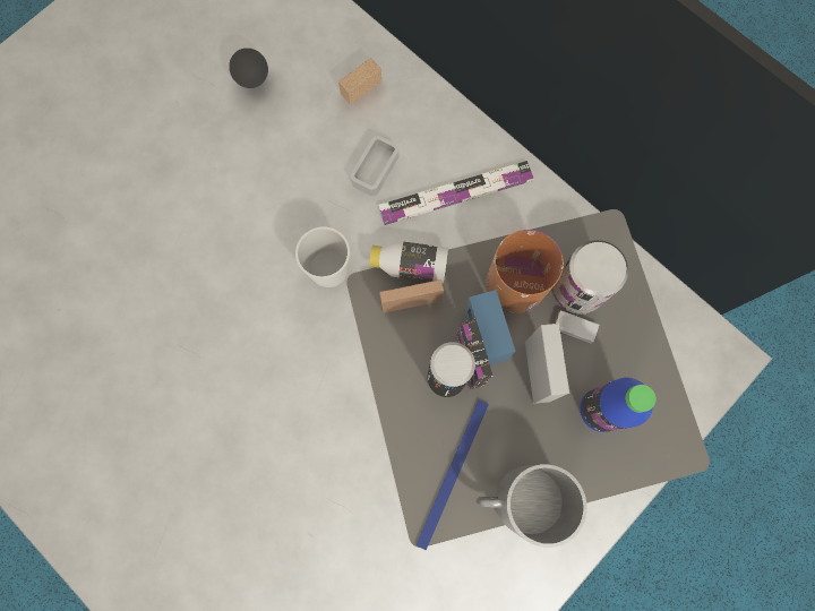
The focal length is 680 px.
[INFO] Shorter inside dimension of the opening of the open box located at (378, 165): 3.2 centimetres
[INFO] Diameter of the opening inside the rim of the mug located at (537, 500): 8.4 centimetres
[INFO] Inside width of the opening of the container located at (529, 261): 8.4 centimetres
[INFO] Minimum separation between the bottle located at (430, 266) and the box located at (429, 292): 0.6 centimetres
